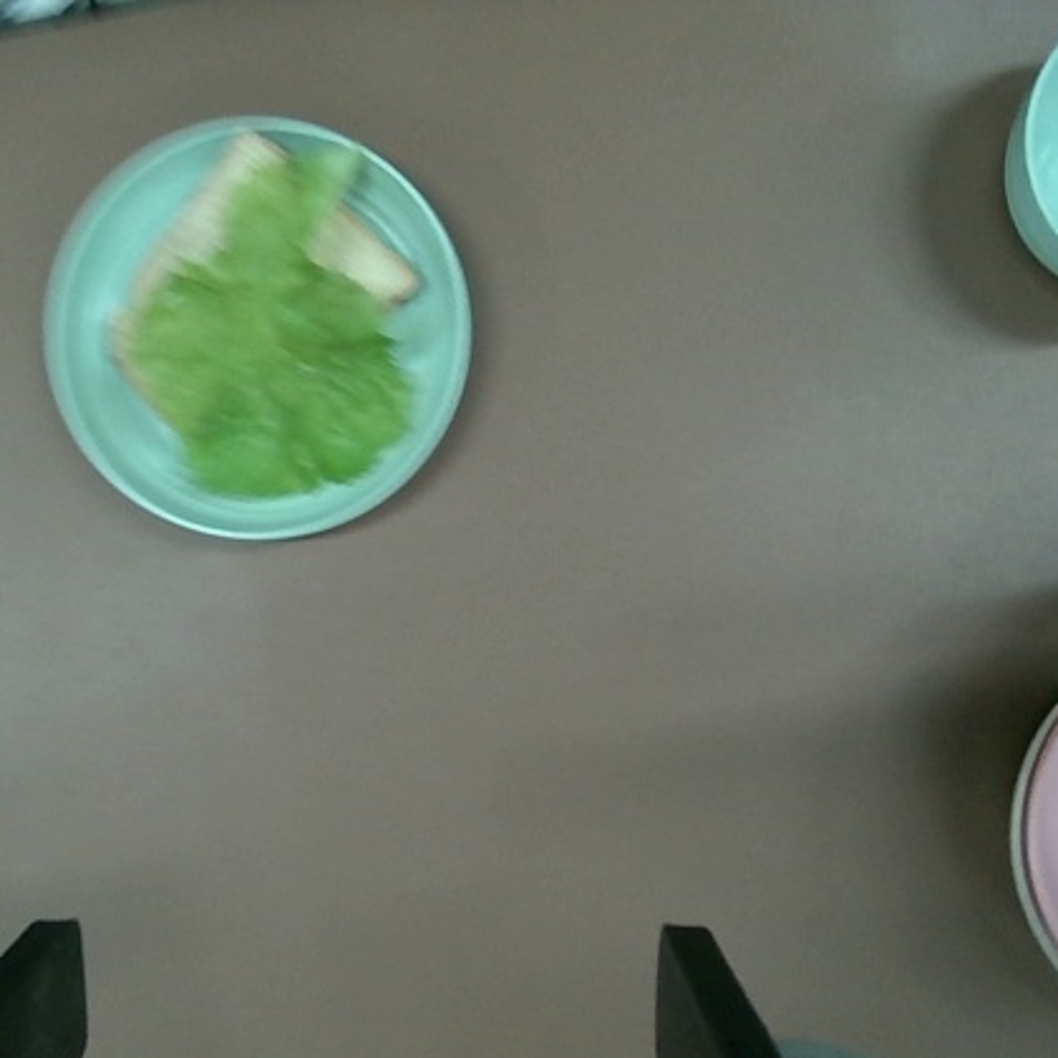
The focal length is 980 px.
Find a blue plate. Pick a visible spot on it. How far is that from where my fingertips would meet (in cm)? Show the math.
Where the fingertips would meet: pixel (369, 984), depth ≈ 16.4 cm
Blue plate: pixel (117, 429), depth ≈ 46.9 cm
Forward = object depth − fingertip depth = 46.9 − 16.4 = 30.5 cm
Right of the fingertips ≈ -14.1 cm
Down from the fingertips ≈ -15.2 cm
Total distance = √(forward² + right² + down²) = √(30.5² + (-14.1)² + (-15.2)²) = 36.9 cm
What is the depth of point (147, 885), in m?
0.491
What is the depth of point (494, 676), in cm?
48.1
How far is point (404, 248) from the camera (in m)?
0.463
